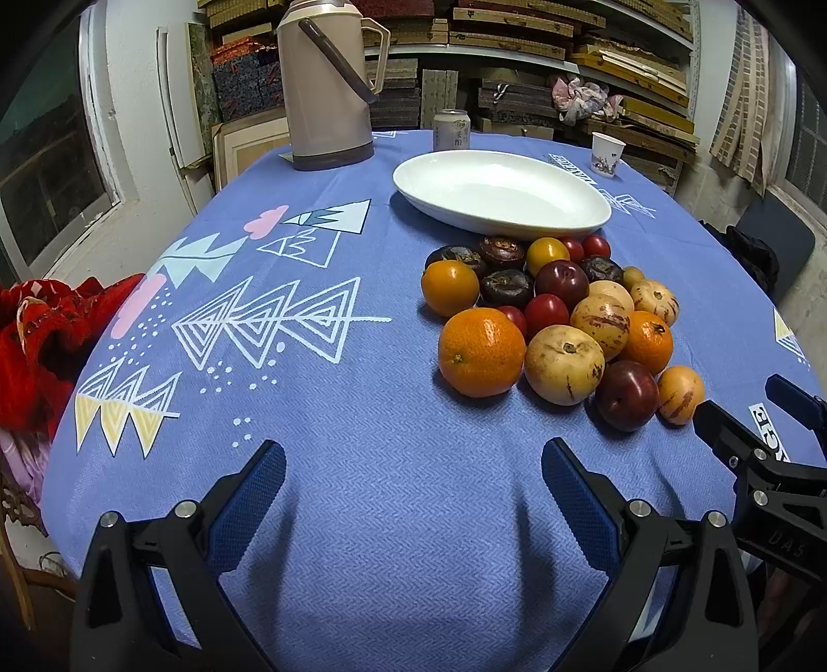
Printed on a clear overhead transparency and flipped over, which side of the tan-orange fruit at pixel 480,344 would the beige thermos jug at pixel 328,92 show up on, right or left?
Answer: right
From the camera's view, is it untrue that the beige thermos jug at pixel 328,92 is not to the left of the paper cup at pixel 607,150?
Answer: yes
